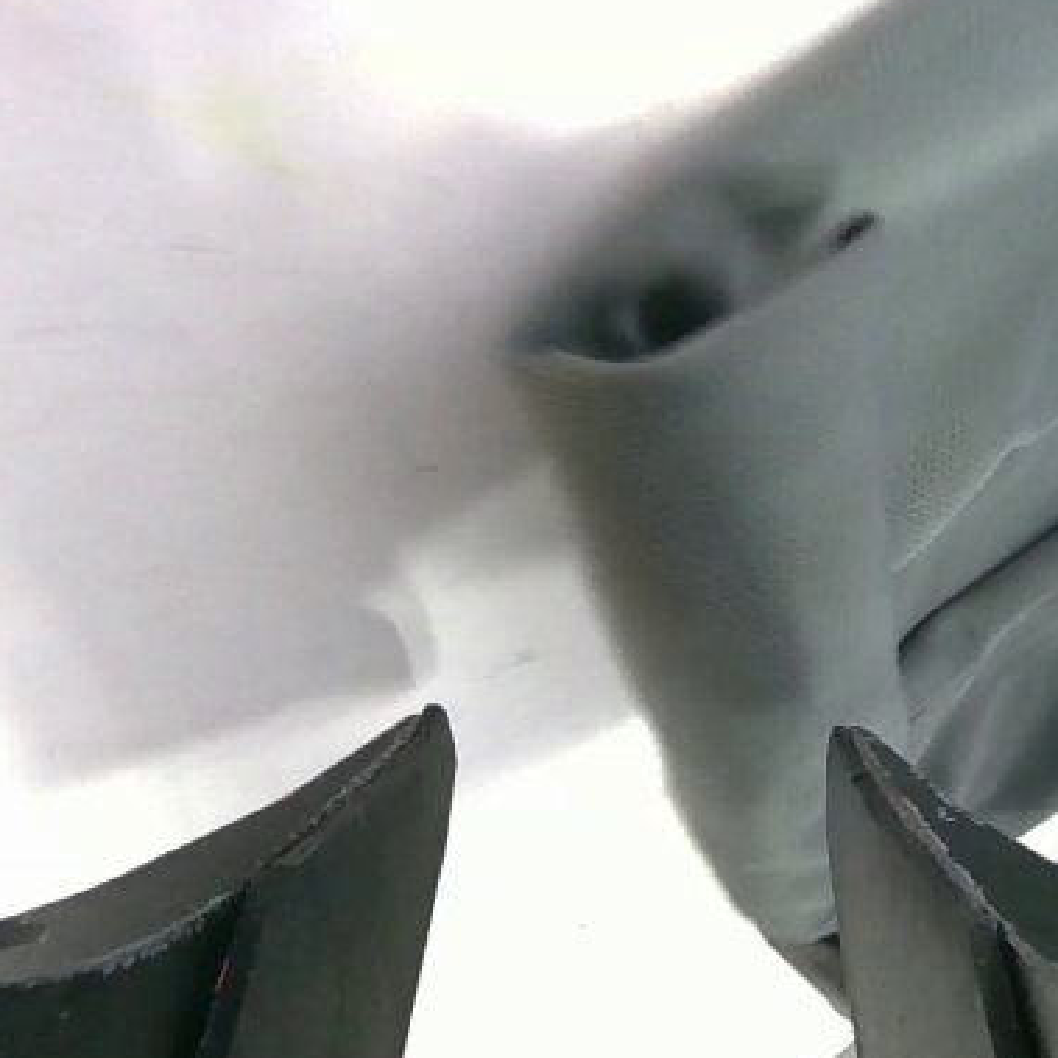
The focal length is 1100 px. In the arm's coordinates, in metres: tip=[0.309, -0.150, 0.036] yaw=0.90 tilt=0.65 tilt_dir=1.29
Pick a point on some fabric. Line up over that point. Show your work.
Fabric: pixel (1048, 322)
Where the gripper would land: (536, 637)
Gap right in the image ≈ 0.102 m
Gap up in the image ≈ 0.030 m
Image right, in the arm's axes = (cos(yaw), sin(yaw)) = (cos(0.90), sin(0.90)) = (0.622, 0.783)
Image up, in the arm's axes = (-sin(yaw), cos(yaw)) = (-0.783, 0.622)
Move = gap right × image right + gap up × image up = 0.102 × (0.622, 0.783) + 0.030 × (-0.783, 0.622) = (0.040, 0.099) m
New position = tip + move = (0.309, -0.150) + (0.040, 0.099) = (0.349, -0.051) m
Distance to move = √(0.040² + 0.099²) = 0.107 m
Lined up to begin with (within 0.02 m)? 0.107 ≥ 0.02, so no
